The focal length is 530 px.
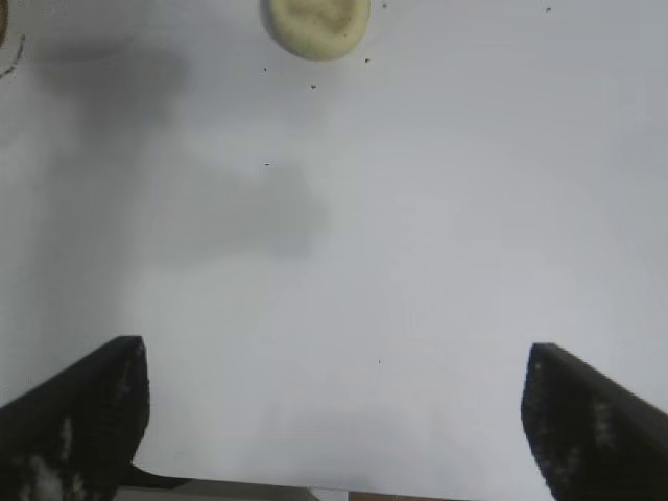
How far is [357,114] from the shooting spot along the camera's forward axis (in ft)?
1.129

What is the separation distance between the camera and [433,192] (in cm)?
33.7

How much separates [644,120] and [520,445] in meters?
0.212

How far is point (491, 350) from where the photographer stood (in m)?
0.330

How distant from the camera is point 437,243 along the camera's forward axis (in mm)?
335

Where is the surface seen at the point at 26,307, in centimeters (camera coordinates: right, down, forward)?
(-20.3, 4.5, 35.3)

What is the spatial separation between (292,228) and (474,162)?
12.2 centimetres

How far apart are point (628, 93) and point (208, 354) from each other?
0.308 m

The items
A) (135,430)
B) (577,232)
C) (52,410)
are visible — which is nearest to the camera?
(52,410)

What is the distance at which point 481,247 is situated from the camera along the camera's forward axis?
33.3 cm

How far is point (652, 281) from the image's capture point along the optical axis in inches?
12.79

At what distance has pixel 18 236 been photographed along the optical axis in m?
0.356

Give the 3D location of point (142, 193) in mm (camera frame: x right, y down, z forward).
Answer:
(-127, -30, 351)

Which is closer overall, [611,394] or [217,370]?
[611,394]

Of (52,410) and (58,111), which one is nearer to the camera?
(52,410)

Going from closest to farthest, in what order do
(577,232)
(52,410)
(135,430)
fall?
(52,410)
(135,430)
(577,232)

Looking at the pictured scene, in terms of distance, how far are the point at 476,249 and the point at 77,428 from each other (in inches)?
10.88

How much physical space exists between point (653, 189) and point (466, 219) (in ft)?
0.371

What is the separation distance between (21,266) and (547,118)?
0.351m

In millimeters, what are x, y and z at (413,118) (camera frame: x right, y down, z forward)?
(49, -77, 341)

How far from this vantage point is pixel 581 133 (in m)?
0.333

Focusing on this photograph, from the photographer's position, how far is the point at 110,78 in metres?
0.358
